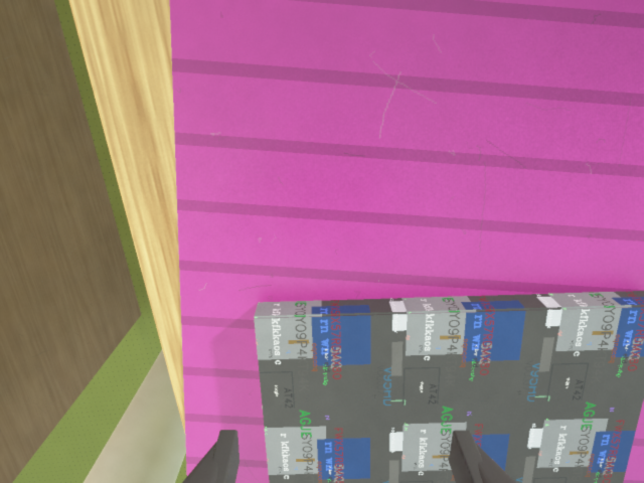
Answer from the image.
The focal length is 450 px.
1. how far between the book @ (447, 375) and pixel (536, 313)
0.059m
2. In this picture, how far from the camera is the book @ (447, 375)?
0.254m
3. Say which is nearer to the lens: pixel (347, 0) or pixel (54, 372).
Pixel (347, 0)
